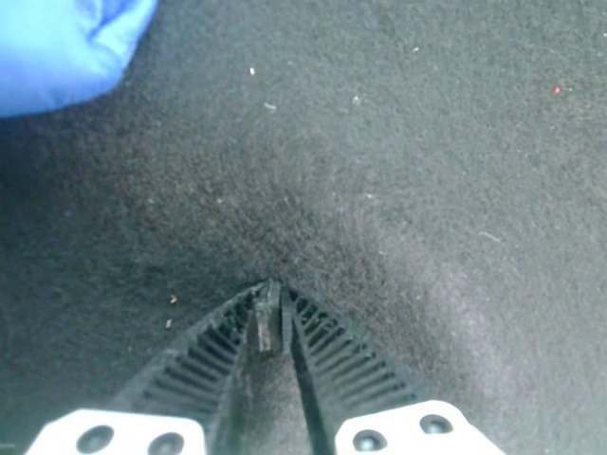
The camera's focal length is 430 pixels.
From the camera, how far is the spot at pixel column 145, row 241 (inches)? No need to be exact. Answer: 5 inches
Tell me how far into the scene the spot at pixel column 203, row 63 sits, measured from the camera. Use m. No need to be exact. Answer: 0.13 metres
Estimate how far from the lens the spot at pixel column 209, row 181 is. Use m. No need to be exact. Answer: 0.13 metres
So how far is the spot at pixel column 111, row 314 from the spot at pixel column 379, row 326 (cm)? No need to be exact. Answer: 8 centimetres
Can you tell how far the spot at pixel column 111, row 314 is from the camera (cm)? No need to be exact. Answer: 13 centimetres
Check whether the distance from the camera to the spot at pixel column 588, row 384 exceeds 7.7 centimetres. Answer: Yes
